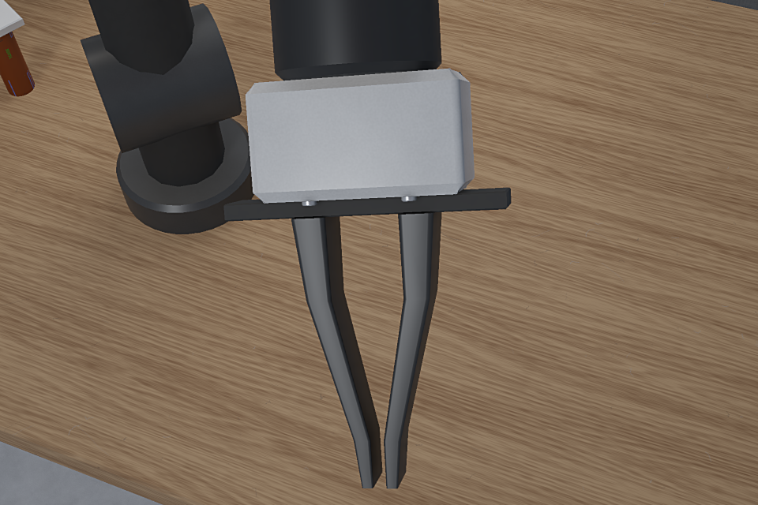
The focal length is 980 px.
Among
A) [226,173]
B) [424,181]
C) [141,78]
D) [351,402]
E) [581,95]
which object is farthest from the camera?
[581,95]

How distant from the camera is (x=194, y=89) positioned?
67.3cm

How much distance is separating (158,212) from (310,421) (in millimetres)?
205

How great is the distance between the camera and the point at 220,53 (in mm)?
672

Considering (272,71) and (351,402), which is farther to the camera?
(272,71)

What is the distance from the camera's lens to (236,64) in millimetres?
881

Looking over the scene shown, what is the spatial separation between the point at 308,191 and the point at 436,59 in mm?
60

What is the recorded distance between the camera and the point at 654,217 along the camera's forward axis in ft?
2.50

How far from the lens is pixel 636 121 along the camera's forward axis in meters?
0.82

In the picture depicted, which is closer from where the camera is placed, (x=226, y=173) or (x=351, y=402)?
(x=351, y=402)

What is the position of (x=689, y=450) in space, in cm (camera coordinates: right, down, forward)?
(20.6, 13.2, 64.8)

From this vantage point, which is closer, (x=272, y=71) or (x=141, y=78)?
(x=141, y=78)

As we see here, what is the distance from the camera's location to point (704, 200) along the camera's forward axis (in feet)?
2.53

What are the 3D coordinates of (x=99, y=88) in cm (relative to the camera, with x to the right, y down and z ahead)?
(-18.7, -11.0, 65.4)

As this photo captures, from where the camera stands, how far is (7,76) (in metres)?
0.85

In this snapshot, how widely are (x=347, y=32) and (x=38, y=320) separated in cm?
50.2

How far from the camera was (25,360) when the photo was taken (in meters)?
0.70

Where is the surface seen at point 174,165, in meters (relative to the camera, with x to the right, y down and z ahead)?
(-0.153, -0.065, 0.732)

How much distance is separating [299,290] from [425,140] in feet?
1.42

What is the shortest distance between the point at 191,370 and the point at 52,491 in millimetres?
731

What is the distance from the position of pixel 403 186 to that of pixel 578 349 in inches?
16.21

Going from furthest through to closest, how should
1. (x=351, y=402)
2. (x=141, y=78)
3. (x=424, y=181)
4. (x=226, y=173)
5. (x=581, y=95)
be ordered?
(x=581, y=95) > (x=226, y=173) > (x=141, y=78) > (x=351, y=402) > (x=424, y=181)

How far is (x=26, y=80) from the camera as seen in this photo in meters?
0.86
